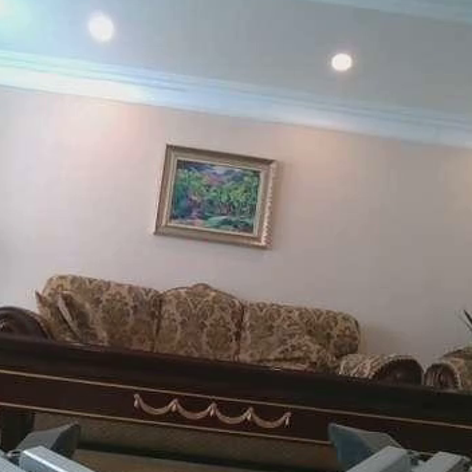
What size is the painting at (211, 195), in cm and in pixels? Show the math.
Physical span ≈ 78.6 cm
Edge pixels: (161, 189), (272, 203)
Span in pixels = √((272 - 161)² + (203 - 189)²) = 112 px
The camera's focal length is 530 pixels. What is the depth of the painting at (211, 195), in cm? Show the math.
Distance from the camera = focal length · physical span / span in pixels = 530 · 78.6 / 112 = 371.9 cm
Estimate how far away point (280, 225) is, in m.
3.730
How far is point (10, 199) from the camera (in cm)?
365.8
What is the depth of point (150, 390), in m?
1.510
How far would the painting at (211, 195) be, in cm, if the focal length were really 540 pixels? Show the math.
Distance from the camera = focal length · physical span / span in pixels = 540 · 78.6 / 112 = 379.0 cm
